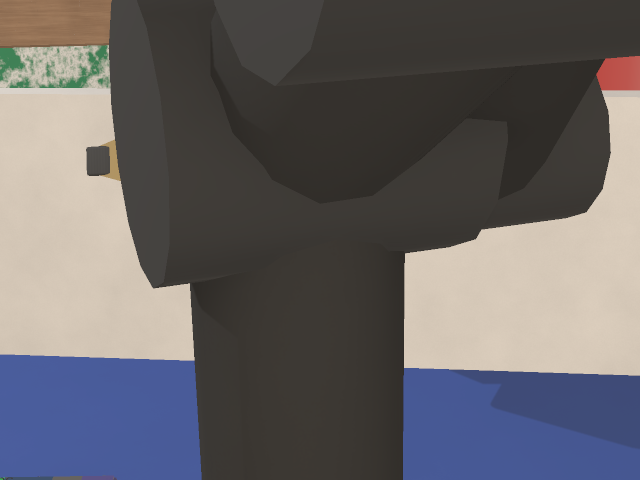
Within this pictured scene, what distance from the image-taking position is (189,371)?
57.5 centimetres

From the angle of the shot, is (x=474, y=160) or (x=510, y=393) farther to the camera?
(x=510, y=393)

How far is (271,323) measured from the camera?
265mm

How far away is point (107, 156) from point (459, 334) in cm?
24.9

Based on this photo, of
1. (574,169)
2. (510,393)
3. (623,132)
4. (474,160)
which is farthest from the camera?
(623,132)

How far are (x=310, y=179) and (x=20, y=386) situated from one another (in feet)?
1.222

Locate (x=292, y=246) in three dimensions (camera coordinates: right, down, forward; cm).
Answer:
(-0.7, 0.2, 25.5)

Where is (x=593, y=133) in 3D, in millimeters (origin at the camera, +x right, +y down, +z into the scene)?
(111, -43, 435)

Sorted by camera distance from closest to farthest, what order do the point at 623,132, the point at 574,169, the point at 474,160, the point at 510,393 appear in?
the point at 474,160 → the point at 574,169 → the point at 510,393 → the point at 623,132

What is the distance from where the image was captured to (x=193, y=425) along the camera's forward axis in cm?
51.8

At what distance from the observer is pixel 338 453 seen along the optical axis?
0.277 meters

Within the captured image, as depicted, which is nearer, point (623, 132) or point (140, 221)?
point (140, 221)

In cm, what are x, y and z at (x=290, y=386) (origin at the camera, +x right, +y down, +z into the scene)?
(-0.7, 3.7, 26.9)

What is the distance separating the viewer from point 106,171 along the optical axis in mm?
627

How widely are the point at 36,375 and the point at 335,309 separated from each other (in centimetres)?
35.0

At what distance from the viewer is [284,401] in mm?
271

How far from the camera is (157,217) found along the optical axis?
0.250 m

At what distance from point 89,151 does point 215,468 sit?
38.1cm

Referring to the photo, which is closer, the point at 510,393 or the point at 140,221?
the point at 140,221

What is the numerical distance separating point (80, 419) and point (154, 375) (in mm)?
56

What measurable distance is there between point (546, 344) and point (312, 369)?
44.6 centimetres

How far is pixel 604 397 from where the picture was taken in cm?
53.8

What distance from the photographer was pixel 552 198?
44.2 cm
